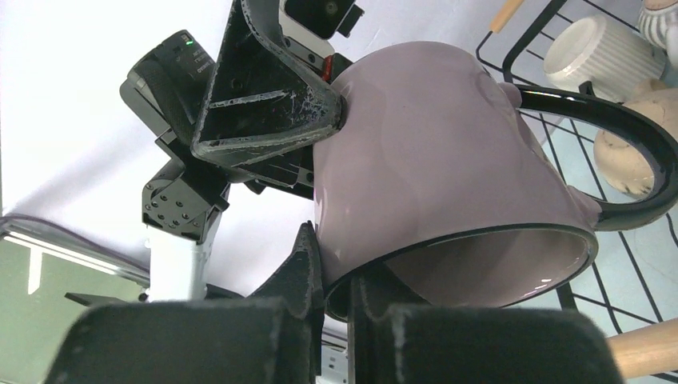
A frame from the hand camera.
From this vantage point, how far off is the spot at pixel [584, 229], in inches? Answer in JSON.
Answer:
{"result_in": 3.6}
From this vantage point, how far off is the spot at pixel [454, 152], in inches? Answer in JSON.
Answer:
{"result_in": 3.8}
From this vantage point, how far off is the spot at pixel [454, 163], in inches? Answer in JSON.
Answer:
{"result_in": 3.7}
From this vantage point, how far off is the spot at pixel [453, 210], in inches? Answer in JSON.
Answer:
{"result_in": 3.4}
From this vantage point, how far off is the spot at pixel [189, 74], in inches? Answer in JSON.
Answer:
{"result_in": 9.4}
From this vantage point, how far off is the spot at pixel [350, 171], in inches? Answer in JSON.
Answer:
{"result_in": 4.2}
